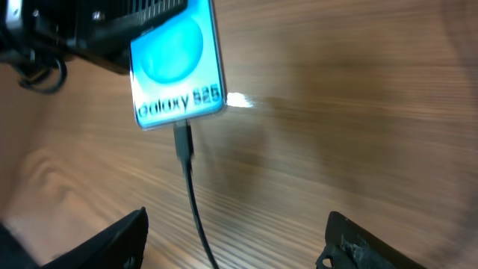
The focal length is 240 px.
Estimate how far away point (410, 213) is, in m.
0.212
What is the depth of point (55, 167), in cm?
58.4
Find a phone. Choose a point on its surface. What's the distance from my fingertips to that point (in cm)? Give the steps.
Where the fingertips would meet: pixel (236, 222), depth ≈ 9.5 cm
Phone: pixel (178, 85), depth ≈ 16.2 cm
Forward = object depth − fingertip depth = 16.2 − 9.5 = 6.7 cm
Right of the fingertips ≈ -3.9 cm
Down from the fingertips ≈ -6.7 cm
Total distance = √(forward² + right² + down²) = √(6.7² + (-3.9)² + (-6.7)²) = 10.2 cm
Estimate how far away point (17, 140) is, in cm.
69.4
